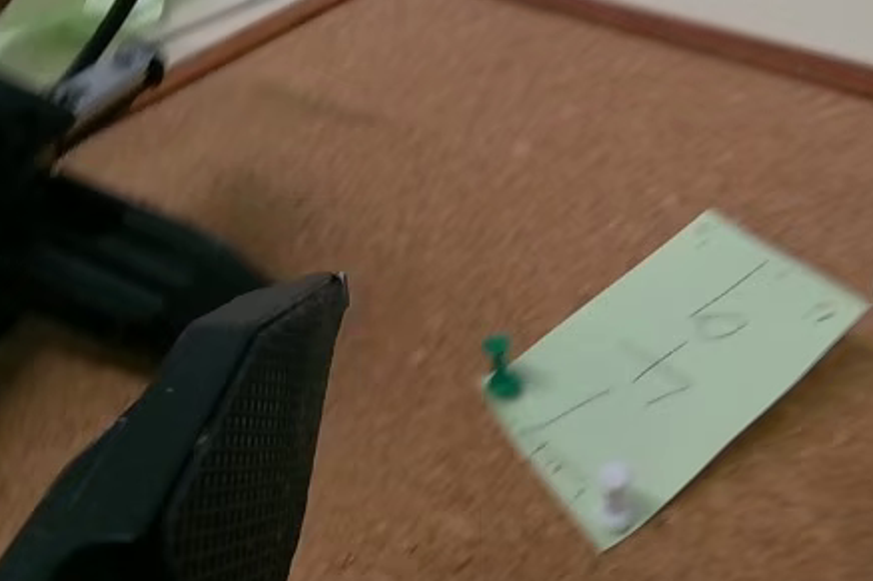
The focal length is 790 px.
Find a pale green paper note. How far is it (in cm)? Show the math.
Pixel: (686, 352)
Edge pixels: (538, 474), (802, 263)
Size in pixels = √((802 − 538)² + (474 − 263)²) = 338 px
Actual size ≈ 7.9 cm
Distance from the camera = focal length × actual size ÷ size in pixels = 790 × 7.9 ÷ 338 = 18.5 cm
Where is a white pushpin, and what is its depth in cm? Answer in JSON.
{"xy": [614, 478], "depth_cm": 14.8}
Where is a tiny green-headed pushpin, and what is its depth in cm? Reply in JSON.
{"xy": [502, 384], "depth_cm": 17.8}
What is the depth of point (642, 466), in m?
0.16
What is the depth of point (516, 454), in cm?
16.7
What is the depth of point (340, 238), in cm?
22.7
